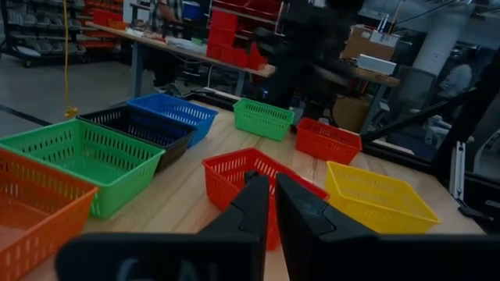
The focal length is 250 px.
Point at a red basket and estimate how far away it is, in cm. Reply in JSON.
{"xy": [326, 143], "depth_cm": 60.8}
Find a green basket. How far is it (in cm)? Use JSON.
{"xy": [266, 120], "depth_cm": 65.0}
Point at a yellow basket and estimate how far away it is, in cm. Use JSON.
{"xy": [398, 215], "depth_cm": 36.8}
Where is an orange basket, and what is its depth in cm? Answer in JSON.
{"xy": [45, 197], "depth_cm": 27.6}
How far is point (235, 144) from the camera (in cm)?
58.3
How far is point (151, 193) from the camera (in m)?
0.35
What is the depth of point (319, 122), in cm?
67.5
